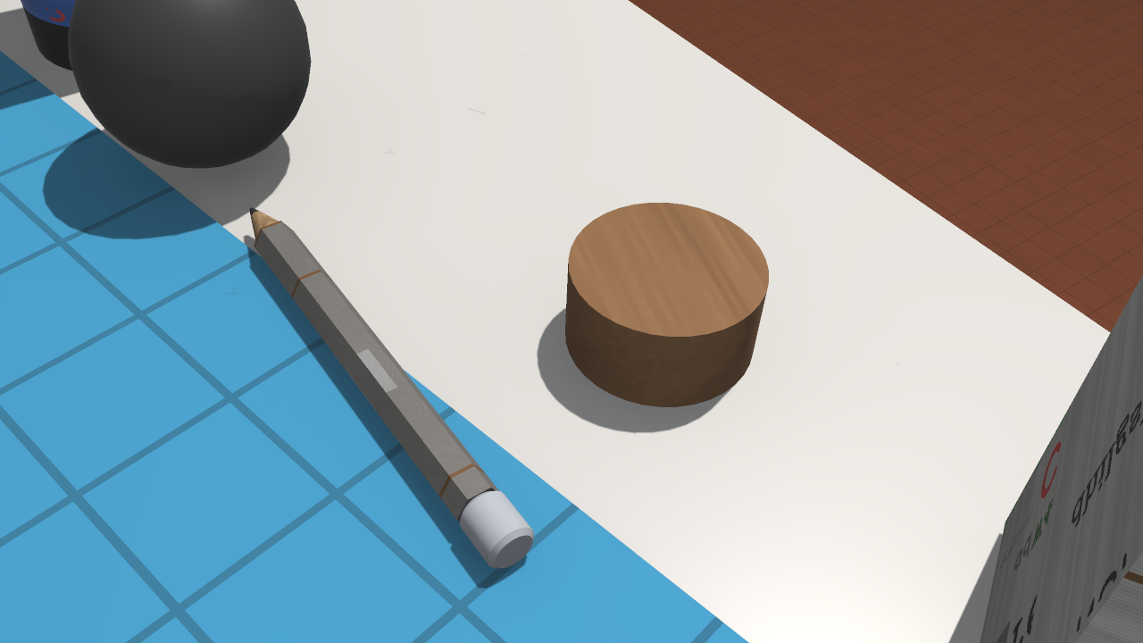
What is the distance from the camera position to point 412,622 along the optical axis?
0.19 meters

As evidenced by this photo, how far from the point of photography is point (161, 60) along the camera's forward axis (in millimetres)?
239

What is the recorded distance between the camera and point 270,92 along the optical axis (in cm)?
25.4

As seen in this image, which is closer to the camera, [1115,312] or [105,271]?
[105,271]

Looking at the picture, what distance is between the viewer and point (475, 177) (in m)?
0.28

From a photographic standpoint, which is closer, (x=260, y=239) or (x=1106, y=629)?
(x=1106, y=629)

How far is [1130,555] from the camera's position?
11.7 centimetres

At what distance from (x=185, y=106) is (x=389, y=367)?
82 millimetres

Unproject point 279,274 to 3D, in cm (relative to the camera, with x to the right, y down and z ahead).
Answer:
(-6.7, -1.1, 24.3)

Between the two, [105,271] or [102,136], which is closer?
[105,271]

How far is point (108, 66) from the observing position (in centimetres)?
24.2

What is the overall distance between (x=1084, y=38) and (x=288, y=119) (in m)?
1.87

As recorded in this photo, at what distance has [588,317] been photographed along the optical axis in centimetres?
22.2

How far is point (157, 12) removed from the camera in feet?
0.78

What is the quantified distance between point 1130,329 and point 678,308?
8.7cm

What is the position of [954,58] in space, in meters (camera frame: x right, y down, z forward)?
(0.631, -0.434, 1.761)

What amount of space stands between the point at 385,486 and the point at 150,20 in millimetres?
118

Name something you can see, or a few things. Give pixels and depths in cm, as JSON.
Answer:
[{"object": "cylinder", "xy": [663, 303], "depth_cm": 22.1}]
